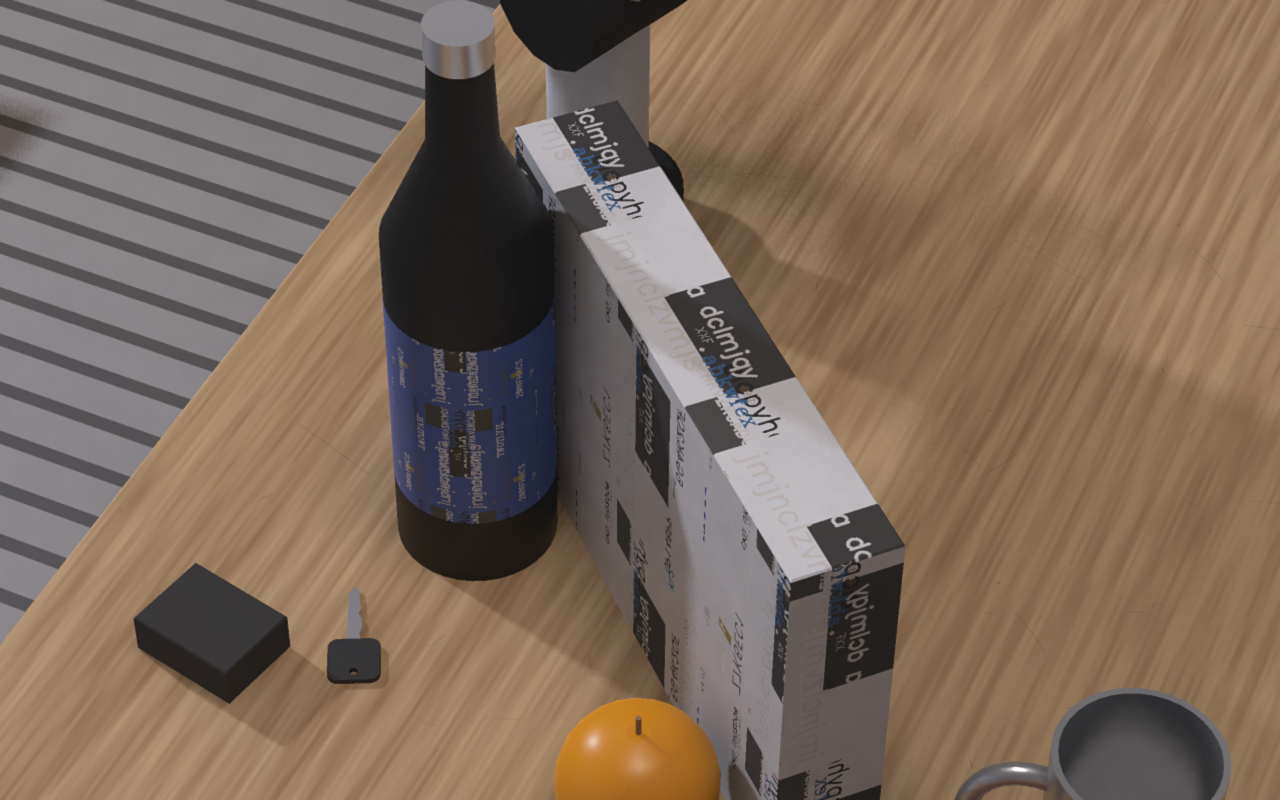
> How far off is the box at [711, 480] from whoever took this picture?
~1.30 m.
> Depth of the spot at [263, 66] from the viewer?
~3.08 m.
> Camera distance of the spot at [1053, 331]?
~1.62 m.
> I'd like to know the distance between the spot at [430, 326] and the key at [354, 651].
~0.17 m.
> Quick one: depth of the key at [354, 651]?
~1.47 m.
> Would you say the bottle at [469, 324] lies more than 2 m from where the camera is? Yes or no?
No.
